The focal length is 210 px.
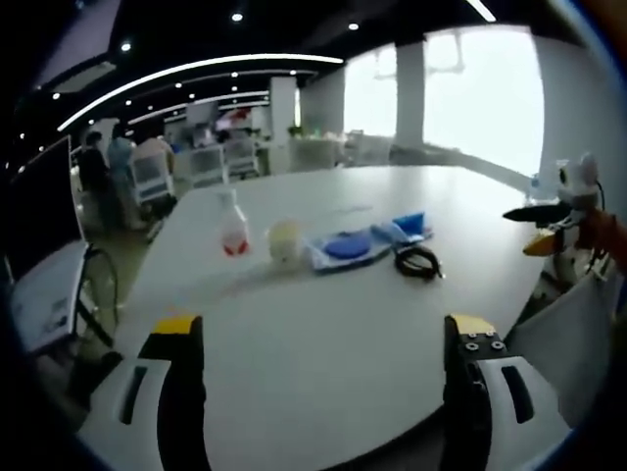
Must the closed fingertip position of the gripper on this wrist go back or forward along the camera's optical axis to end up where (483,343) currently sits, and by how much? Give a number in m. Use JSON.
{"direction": "back", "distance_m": 0.063}

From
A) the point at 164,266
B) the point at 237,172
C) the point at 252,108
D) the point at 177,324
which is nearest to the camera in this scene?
the point at 177,324

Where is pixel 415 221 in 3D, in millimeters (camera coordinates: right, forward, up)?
(262, 540, 25)

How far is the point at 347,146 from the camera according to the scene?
10.046 feet

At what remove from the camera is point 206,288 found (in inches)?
13.88

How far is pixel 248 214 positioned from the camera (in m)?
0.659

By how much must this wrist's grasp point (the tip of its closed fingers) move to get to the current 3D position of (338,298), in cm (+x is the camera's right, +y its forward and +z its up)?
(3.1, 22.2, -6.7)

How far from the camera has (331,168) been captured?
6.775ft

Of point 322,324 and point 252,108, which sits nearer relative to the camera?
point 322,324

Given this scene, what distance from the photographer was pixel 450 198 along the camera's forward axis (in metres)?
0.825

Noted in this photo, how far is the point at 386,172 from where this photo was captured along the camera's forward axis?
1.217 metres

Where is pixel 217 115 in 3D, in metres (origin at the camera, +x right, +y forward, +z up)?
(-1.652, 2.650, 1.829)

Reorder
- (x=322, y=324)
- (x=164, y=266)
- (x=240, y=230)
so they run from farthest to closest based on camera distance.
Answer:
1. (x=164, y=266)
2. (x=240, y=230)
3. (x=322, y=324)

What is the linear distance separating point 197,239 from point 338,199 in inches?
19.91

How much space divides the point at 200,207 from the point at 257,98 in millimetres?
6195

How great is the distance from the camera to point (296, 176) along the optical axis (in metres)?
1.097

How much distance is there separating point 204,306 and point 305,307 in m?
0.184

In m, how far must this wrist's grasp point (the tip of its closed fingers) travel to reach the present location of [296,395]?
0.168

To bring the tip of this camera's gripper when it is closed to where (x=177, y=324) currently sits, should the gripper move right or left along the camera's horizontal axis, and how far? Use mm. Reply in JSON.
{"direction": "left", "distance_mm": 72}

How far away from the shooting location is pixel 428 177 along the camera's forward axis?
1.174 m

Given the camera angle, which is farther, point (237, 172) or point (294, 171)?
point (237, 172)

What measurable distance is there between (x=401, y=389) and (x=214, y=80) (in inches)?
249.73

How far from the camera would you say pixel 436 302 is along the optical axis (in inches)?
12.62

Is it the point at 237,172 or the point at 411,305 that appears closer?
the point at 411,305

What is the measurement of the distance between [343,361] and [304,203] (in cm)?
57.5

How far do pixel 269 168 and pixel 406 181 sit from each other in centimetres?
244.0

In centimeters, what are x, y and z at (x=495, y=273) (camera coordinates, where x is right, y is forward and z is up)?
(42.1, 36.7, -10.4)
